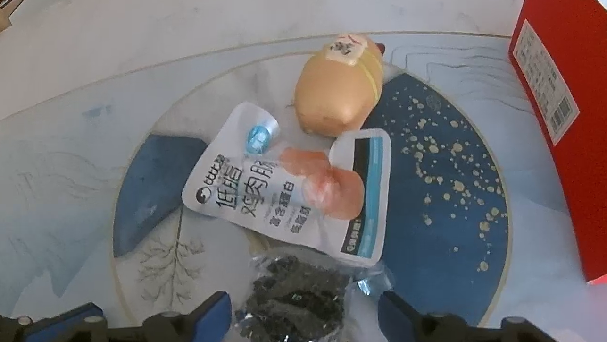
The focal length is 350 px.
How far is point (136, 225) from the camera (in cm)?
19.5
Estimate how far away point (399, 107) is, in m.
0.217
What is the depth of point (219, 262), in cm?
17.8
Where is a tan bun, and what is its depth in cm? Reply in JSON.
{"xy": [337, 95], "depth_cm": 17.9}
